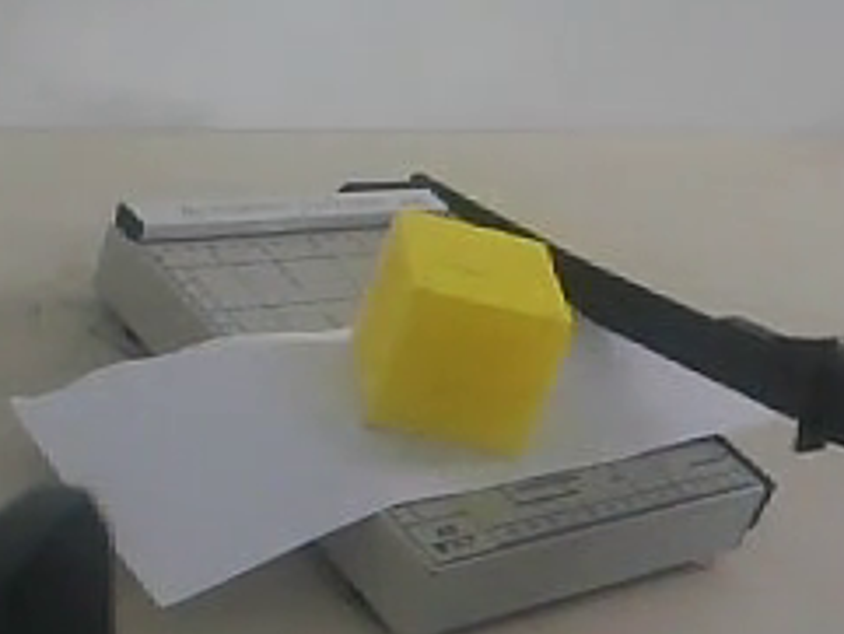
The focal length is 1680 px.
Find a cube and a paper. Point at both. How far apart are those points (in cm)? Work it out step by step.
Cube: pixel (467, 317), depth ≈ 59.4 cm
Paper: pixel (225, 457), depth ≈ 57.4 cm
Gap in the image plane ≈ 9.4 cm
Depth gap = 59.4 − 57.4 = 2.0 cm
Distance = √(gap in the image plane² + depth gap²) = √(9.4² + 2.0²) = 9.6 cm
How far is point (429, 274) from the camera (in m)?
0.595
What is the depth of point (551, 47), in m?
0.998
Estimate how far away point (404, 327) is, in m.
0.593
